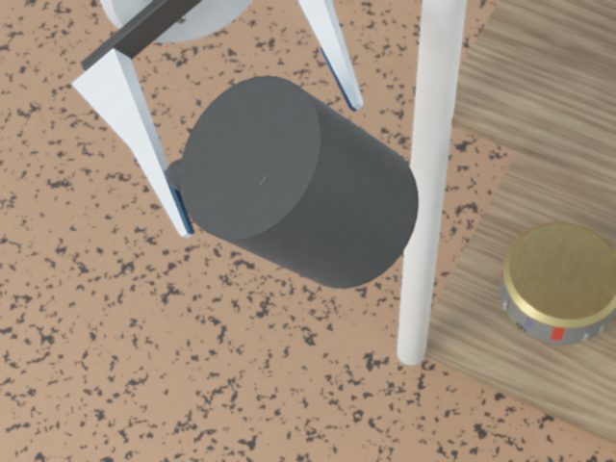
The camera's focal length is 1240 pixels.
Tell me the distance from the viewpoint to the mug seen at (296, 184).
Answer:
Approx. 18.5 inches
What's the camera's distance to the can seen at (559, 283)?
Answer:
Approx. 34.0 inches
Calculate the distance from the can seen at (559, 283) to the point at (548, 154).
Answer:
Approx. 10.1 inches
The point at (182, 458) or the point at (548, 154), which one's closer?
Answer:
The point at (548, 154)
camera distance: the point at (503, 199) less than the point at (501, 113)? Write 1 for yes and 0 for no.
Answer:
0
